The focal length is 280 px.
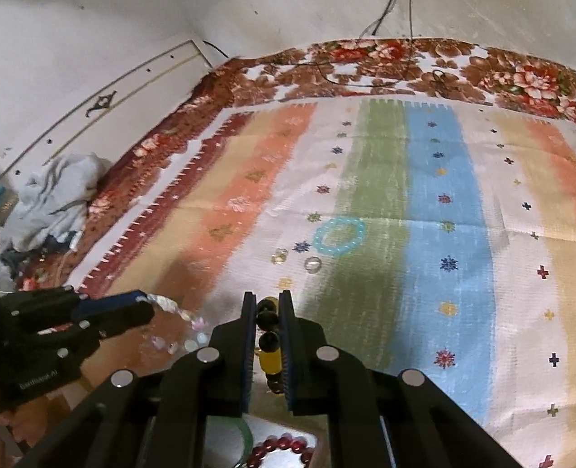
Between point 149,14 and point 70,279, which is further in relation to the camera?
point 149,14

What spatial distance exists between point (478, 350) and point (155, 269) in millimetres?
444

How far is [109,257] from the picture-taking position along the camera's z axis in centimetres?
43.3

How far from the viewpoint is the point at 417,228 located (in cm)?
34.0

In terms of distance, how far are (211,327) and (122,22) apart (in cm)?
118.4

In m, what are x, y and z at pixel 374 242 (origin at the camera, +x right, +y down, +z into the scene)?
(0.111, 0.010, 0.344)

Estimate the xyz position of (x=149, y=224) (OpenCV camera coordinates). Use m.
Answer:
(-0.265, -0.019, 0.486)

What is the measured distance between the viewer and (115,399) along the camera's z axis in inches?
2.05

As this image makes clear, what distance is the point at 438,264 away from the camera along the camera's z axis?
296 millimetres

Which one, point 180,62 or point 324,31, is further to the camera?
point 180,62

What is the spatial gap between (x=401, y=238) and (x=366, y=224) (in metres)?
0.053

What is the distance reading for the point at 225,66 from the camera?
101.7 cm

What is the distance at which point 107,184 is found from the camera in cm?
65.0

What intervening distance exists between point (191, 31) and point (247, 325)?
1.416 metres

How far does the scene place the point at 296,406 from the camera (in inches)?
2.63

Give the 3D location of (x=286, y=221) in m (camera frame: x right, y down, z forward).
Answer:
(-0.002, -0.019, 0.407)

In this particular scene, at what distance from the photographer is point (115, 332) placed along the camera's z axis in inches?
5.66

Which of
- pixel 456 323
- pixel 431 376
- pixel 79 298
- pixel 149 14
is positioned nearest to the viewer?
pixel 79 298

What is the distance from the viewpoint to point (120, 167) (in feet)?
2.302

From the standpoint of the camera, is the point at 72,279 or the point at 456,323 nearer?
the point at 456,323

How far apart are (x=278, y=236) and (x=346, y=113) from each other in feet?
1.256

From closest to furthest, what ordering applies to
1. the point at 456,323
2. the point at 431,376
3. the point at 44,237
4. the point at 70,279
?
the point at 431,376, the point at 456,323, the point at 70,279, the point at 44,237

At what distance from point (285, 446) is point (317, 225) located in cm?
28.0
